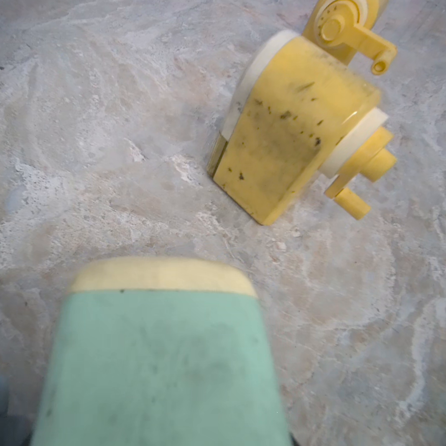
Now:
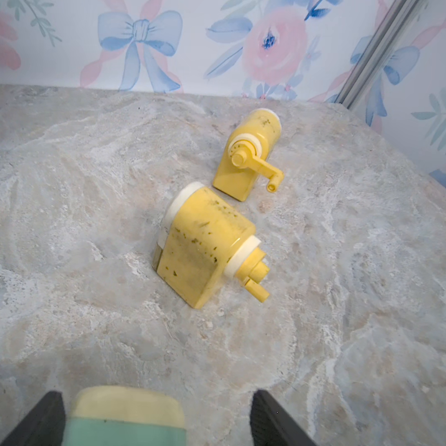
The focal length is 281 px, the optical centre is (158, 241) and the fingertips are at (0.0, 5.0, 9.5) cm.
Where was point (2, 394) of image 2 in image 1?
[23, 307]
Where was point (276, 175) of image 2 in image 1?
[386, 50]
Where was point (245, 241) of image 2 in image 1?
[367, 113]
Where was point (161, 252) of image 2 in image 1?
[225, 146]
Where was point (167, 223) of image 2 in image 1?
[243, 94]
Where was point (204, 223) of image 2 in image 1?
[306, 85]
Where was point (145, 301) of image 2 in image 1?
[198, 212]
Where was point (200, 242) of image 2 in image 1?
[295, 116]
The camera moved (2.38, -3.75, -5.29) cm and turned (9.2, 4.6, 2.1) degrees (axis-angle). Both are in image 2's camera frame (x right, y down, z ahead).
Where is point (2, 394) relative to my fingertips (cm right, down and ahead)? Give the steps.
Same point in image 1: (23, 307)
Lens distortion: small, but non-square pixels can throw off triangulation
Depth by eye ≈ 18.6 cm
Right of the camera ≈ -10.4 cm
Down from the camera ≈ 9.5 cm
From the fingertips = (right, down, depth) - fingertips = (-10.4, 9.5, 18.6) - (0.0, 5.0, 9.5) = (-10.4, 4.5, 9.1) cm
If I closed now, would that point be between the fingertips? no
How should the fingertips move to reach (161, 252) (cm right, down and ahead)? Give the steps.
Same point in image 1: (225, 146)
Lens distortion: small, but non-square pixels can throw off triangulation
Depth by eye ≈ 24.3 cm
Right of the camera = (x - centre x) × depth / focal length = (161 - 158) × 24.3 / 281 = 0.3 cm
Down from the camera = (y - centre y) × depth / focal length = (252 - 241) × 24.3 / 281 = 1.0 cm
From the fingertips = (right, down, depth) - fingertips = (0.3, 1.0, 24.3) - (0.0, 5.0, 9.5) = (0.3, -4.0, 14.8) cm
If I closed now, would that point be between the fingertips? no
